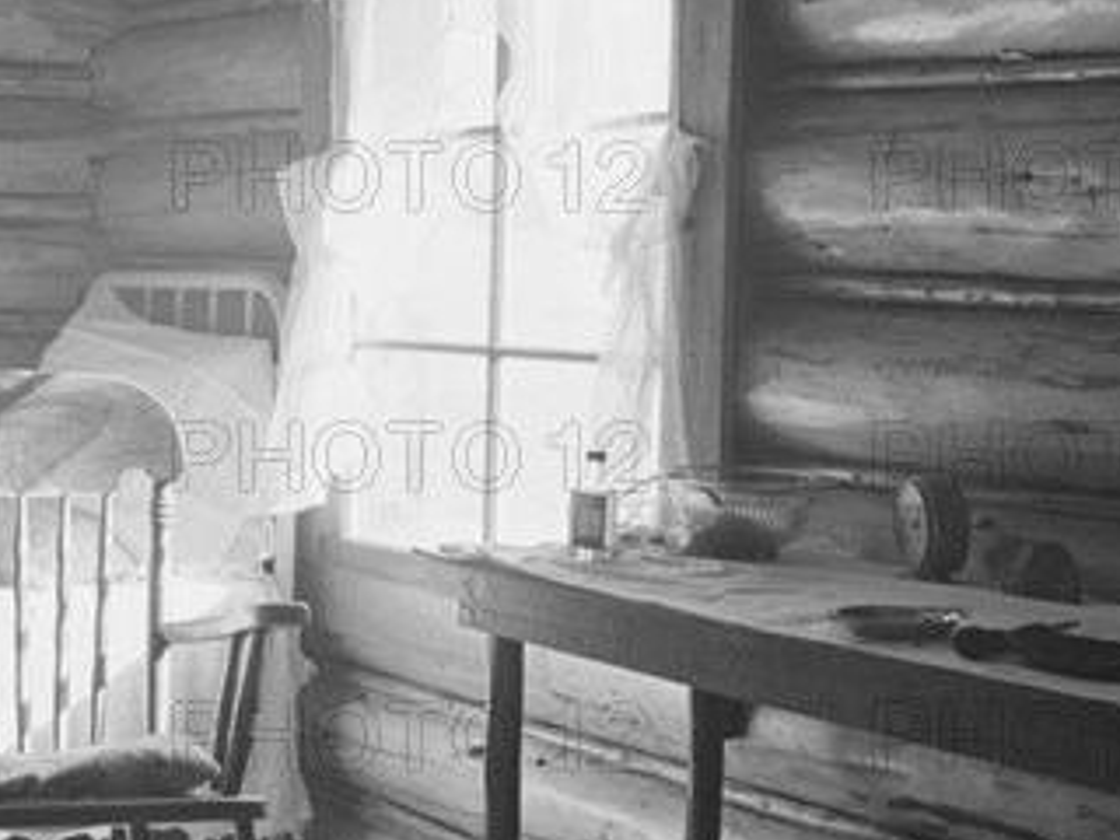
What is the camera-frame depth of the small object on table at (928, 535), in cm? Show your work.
Opposite edges: (931, 474), (932, 582)
Actual size across the line of sight ~ 16.8 cm
Size in pixels = sqrt((932 - 931)**2 + (582 - 474)**2) = 108 px
Focal length ~ 2240 px
Depth = focal length * actual size / size in pixels = 2240 * 16.8 / 108 = 348.4 cm
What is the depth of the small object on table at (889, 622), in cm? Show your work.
Opposite edges: (831, 619), (960, 625)
Actual size across the line of sight ~ 17.9 cm
Size in pixels = sqrt((960 - 831)**2 + (625 - 619)**2) = 129 px
Depth = focal length * actual size / size in pixels = 2240 * 17.9 / 129 = 310.8 cm
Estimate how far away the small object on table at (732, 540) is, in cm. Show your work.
Opposite edges: (689, 537), (780, 545)
Actual size across the line of sight ~ 15.3 cm
Size in pixels = sqrt((780 - 689)**2 + (545 - 537)**2) = 91 px
Depth = focal length * actual size / size in pixels = 2240 * 15.3 / 91 = 376.6 cm
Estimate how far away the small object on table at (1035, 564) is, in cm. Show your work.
Opposite edges: (974, 546), (1083, 583)
Actual size across the line of sight ~ 17.5 cm
Size in pixels = sqrt((1083 - 974)**2 + (583 - 546)**2) = 115 px
Depth = focal length * actual size / size in pixels = 2240 * 17.5 / 115 = 340.9 cm
